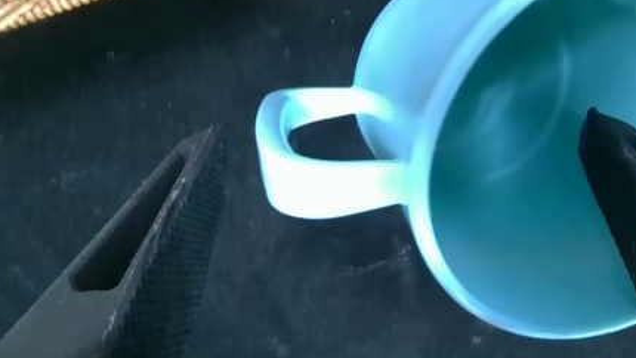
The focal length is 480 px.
Please estimate how far the handle near (324, 167) lies from pixel (120, 253).
The distance from the handle near (324, 167) to pixel (120, 253) is 3.9 cm.

The handle near (324, 167) — depth?
From where the picture was taken, the handle near (324, 167) is about 8.3 cm away.

Let me know the depth of pixel (76, 342).
The range from the camera to pixel (76, 342) is 7.2 cm.

Calculate the distance from pixel (525, 249) to pixel (179, 120).
The actual distance between pixel (525, 249) and pixel (179, 120) is close to 11.6 cm.

Distance of pixel (392, 0) from camera < 20 cm? Reply YES or NO.
YES

distance camera pixel (120, 253)
Pixel (120, 253) lies at roughly 8.7 cm from the camera.

